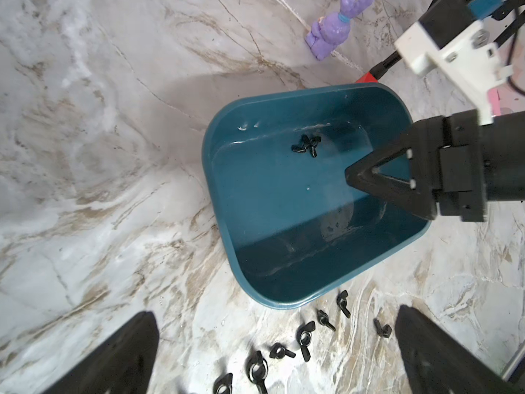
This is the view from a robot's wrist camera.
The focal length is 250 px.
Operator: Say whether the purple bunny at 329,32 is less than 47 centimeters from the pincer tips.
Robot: yes
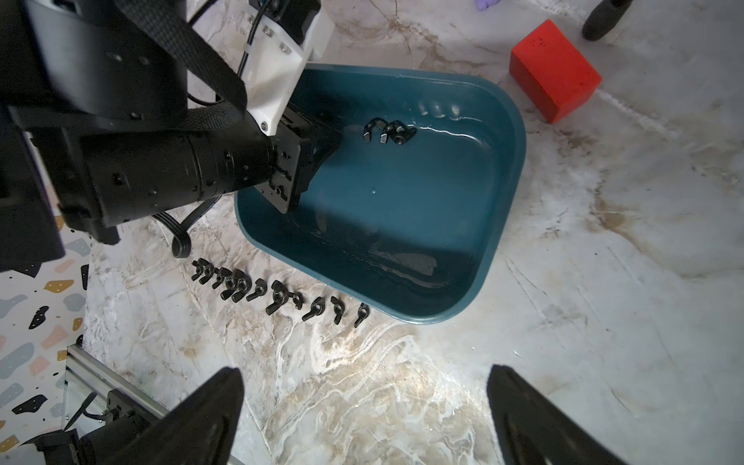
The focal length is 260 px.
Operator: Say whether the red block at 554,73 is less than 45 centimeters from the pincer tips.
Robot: yes
